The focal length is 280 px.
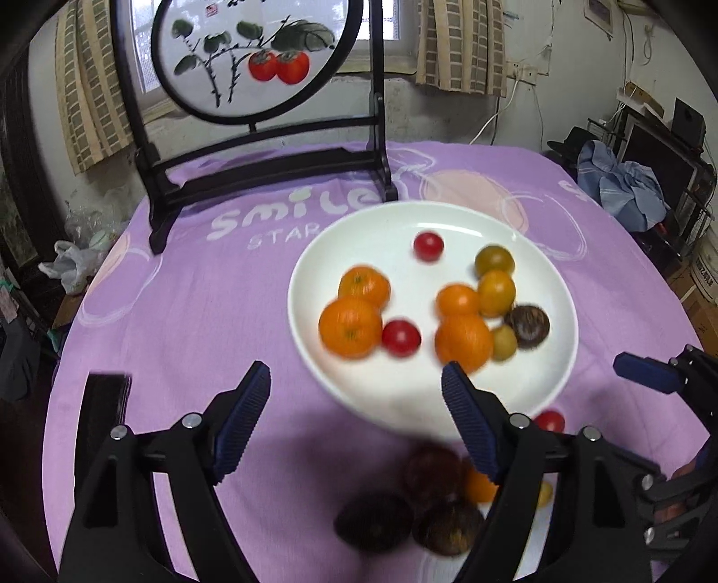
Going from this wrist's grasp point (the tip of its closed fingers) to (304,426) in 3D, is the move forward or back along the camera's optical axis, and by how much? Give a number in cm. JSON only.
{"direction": "forward", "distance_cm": 4.8}

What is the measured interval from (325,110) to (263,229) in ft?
2.468

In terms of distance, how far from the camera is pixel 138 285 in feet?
0.891

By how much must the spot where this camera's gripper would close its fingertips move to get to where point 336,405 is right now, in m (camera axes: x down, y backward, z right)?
(0.045, -0.059, -0.013)

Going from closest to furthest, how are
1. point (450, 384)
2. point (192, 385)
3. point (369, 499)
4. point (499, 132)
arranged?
point (450, 384), point (369, 499), point (192, 385), point (499, 132)

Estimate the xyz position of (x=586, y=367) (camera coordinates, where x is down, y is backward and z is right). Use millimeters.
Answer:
(69, -187, 221)

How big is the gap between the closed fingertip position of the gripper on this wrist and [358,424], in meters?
0.075

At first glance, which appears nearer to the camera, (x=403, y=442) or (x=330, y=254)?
(x=403, y=442)

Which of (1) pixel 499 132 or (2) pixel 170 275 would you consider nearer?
(2) pixel 170 275

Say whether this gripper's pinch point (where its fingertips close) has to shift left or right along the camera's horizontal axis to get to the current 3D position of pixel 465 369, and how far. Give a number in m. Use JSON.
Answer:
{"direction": "right", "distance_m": 0.077}

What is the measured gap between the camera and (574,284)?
0.248 m

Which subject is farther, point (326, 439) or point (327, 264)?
point (327, 264)

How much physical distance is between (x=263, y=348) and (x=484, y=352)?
172 mm

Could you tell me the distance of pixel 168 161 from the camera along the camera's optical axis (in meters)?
0.297

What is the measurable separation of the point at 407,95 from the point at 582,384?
1017 millimetres

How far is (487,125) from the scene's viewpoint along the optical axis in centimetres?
88.2

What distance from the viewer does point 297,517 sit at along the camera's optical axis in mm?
134

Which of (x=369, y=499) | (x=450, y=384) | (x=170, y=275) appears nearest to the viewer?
(x=450, y=384)

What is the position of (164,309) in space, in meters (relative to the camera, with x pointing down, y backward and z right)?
(0.016, -0.246, -0.206)

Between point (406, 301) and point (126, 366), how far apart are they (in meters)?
0.289

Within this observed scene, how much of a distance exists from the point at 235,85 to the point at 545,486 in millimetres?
505

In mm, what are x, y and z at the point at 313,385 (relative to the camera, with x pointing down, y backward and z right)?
(68, -200, -32)

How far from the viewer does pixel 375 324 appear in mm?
187

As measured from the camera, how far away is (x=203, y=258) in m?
0.293

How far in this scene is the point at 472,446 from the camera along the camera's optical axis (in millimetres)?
77

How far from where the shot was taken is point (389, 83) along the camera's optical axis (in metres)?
0.756

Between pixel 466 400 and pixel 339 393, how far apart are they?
0.090m
